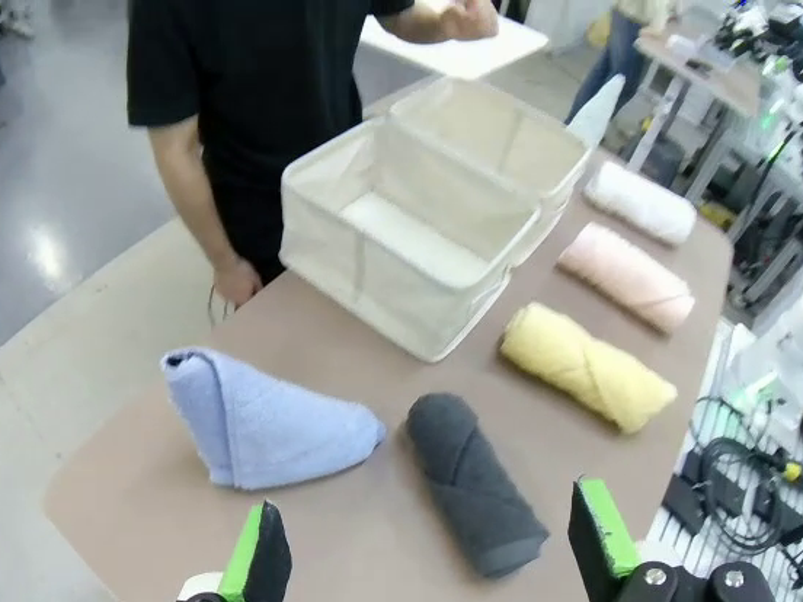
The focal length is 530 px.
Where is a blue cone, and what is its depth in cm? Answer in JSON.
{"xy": [266, 420], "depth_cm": 46.4}
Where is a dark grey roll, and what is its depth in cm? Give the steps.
Pixel: (474, 482)
Edge pixels: (434, 505), (501, 463)
Size in pixels = √((501 - 434)² + (505 - 463)²) = 79 px
Physical size ≈ 8.2 cm
Distance = focal length × physical size / size in pixels = 530 × 8.2 / 79 = 55.0 cm
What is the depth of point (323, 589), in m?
0.501
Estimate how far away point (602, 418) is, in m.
0.661
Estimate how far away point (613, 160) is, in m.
1.026
